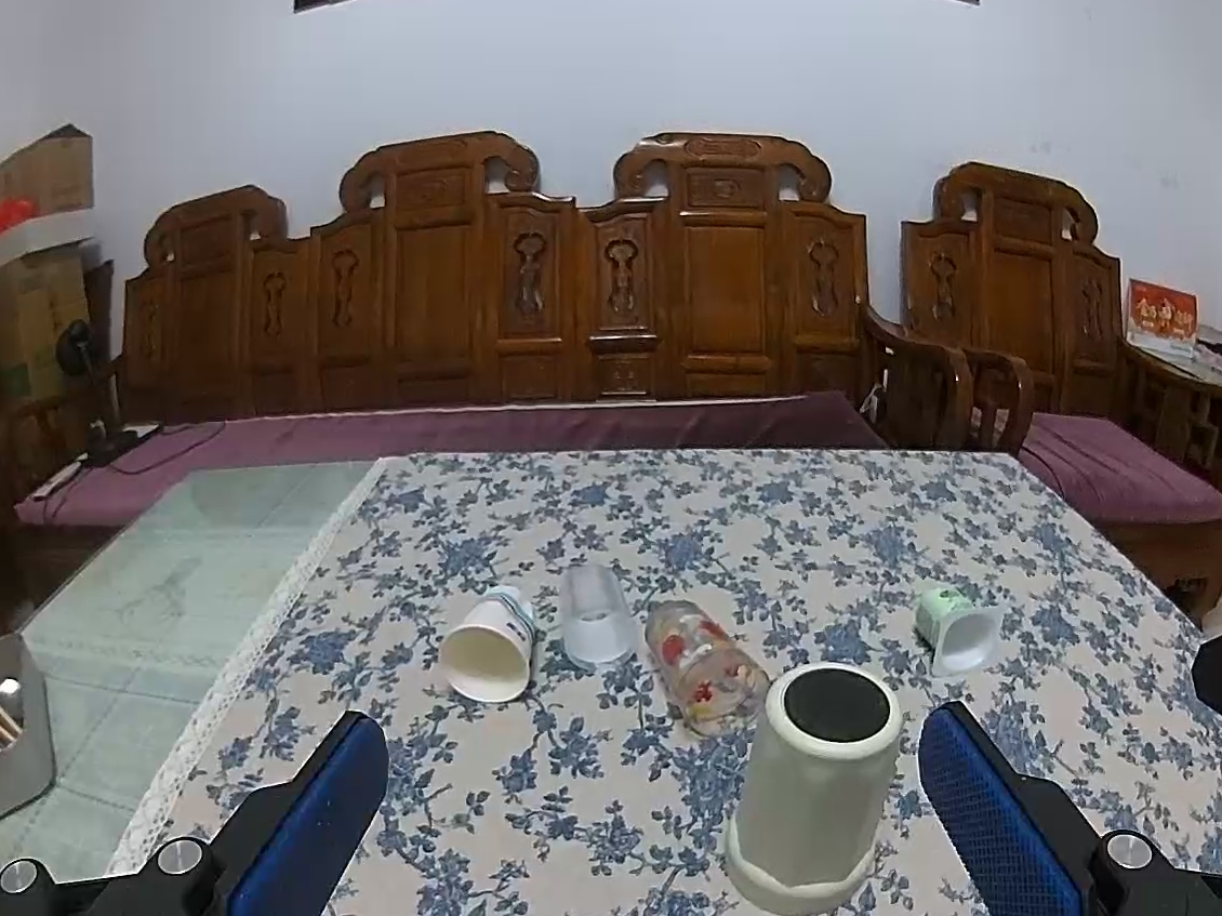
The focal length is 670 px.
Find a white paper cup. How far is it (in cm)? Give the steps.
Pixel: (485, 652)
Edge pixels: (463, 617), (529, 681)
Apparent size = √((529 - 463)² + (681 - 617)²) = 92 px
Physical size ≈ 7.0 cm
Depth = focal length × physical size / apparent size = 670 × 7.0 / 92 = 51.0 cm
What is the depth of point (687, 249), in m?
1.493
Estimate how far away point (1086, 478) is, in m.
1.094
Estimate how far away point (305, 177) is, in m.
1.425
